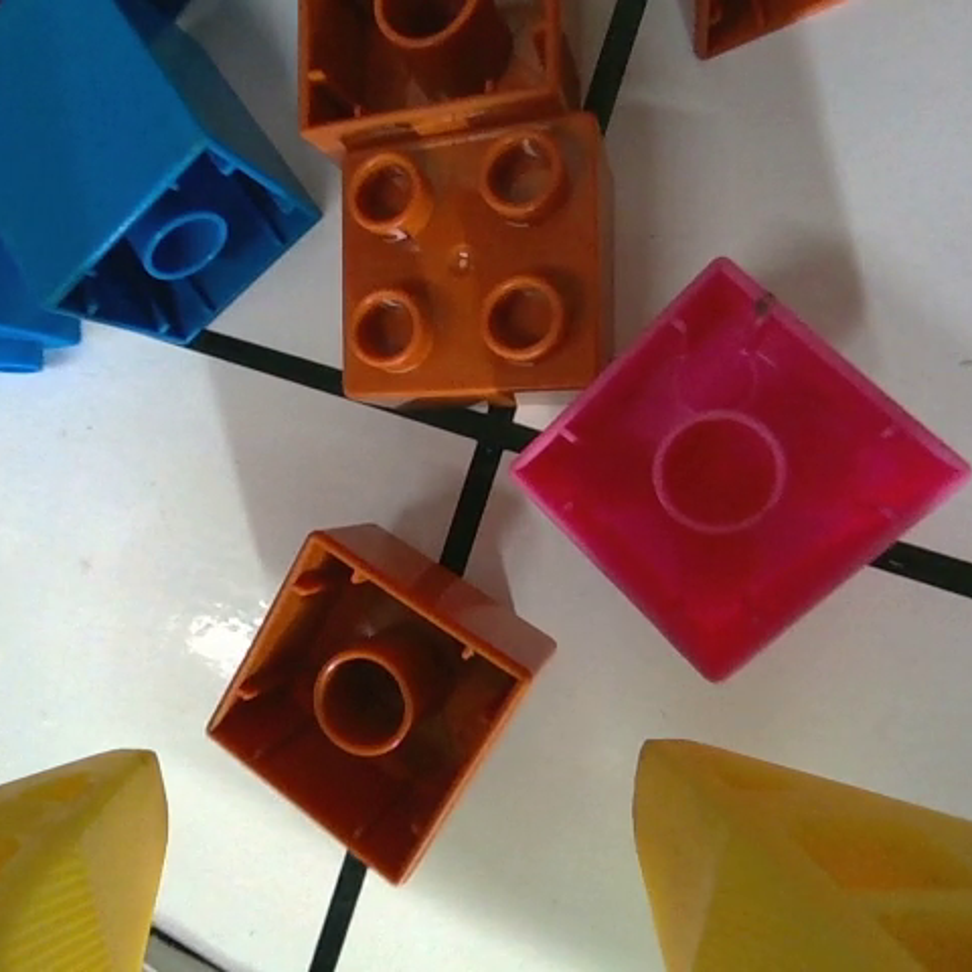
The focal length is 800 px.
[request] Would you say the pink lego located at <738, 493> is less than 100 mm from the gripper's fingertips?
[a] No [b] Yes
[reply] [b] Yes
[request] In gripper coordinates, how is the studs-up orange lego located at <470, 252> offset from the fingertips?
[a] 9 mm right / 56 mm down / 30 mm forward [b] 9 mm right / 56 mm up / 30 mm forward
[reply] [b] 9 mm right / 56 mm up / 30 mm forward
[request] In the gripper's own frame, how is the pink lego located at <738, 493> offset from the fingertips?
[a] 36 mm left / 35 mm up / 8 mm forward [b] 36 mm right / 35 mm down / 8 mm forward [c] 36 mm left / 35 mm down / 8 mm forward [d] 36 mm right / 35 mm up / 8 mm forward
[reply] [d] 36 mm right / 35 mm up / 8 mm forward
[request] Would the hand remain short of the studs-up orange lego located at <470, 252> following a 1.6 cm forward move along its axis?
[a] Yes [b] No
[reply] [a] Yes
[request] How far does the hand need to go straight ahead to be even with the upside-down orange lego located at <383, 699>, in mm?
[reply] 17 mm
